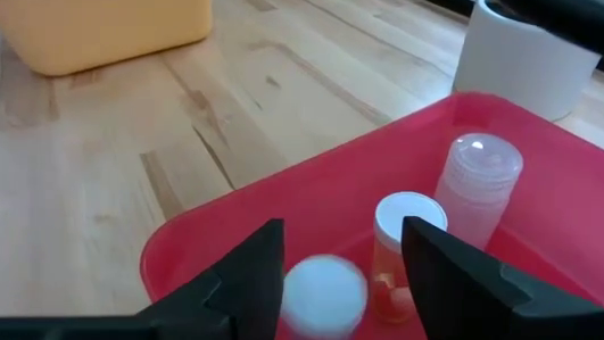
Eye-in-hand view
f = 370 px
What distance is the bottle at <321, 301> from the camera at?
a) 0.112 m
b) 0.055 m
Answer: a
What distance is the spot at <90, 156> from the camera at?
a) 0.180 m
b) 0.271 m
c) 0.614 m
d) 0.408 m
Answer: b
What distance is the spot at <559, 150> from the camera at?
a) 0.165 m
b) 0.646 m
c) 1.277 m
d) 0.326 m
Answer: a
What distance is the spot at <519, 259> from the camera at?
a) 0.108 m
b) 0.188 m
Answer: b
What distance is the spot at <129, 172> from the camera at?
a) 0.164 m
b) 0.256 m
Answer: b
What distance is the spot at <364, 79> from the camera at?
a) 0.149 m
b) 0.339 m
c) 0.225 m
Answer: b
